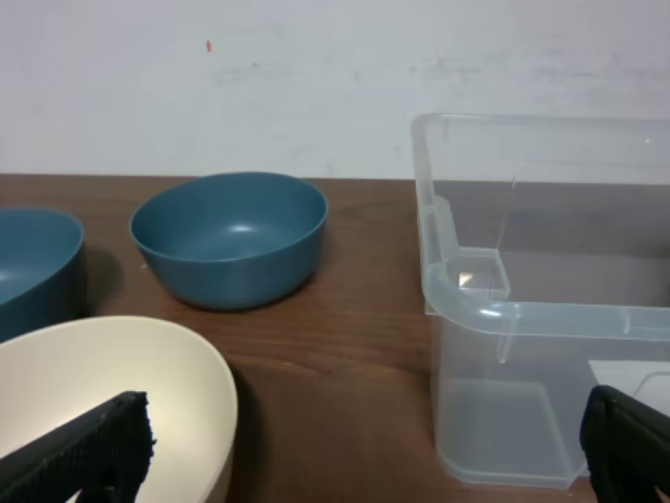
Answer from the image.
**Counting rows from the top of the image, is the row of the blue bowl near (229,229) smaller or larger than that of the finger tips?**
Smaller

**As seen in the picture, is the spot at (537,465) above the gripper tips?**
No

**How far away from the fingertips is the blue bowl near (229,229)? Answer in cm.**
About 40.5 centimetres

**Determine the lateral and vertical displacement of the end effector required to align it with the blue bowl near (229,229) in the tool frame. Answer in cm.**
13.3 centimetres to the left, 11.6 centimetres down

